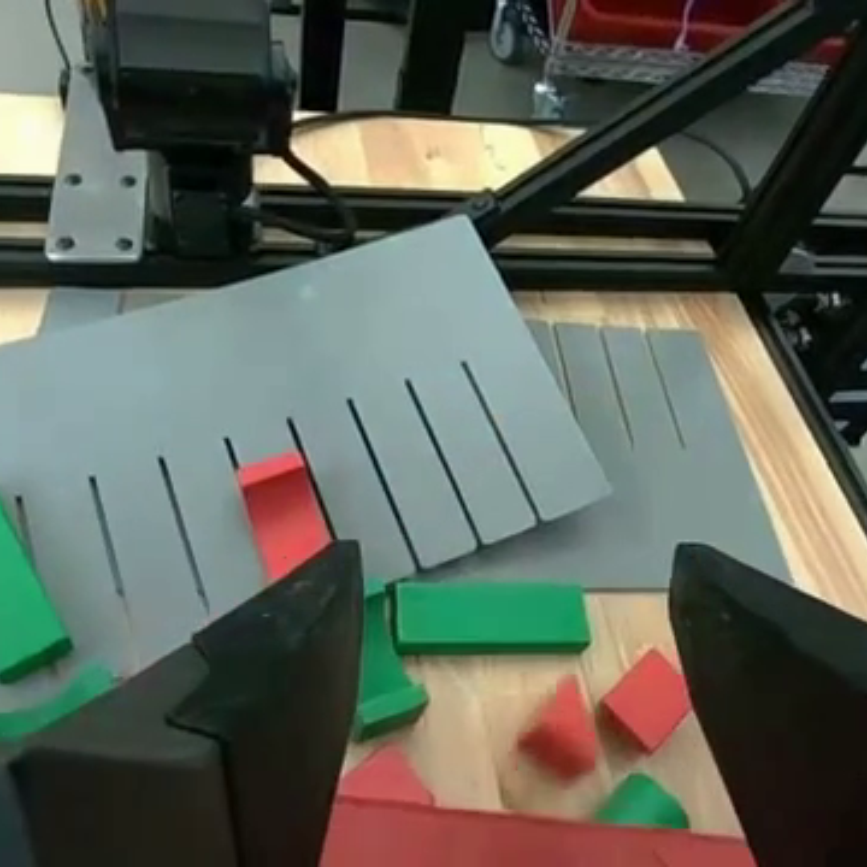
Question: I'm about to grab the shorter red block at (555, 742). How wide is it? Roughly is fine.
Answer: 29 mm

Question: From the camera, how far is the small red block at (646, 706)? Roughly is fine.
Answer: 345 mm

Question: Let me know the depth of the shorter red block at (555, 742). Roughly is fine.
Answer: 335 mm

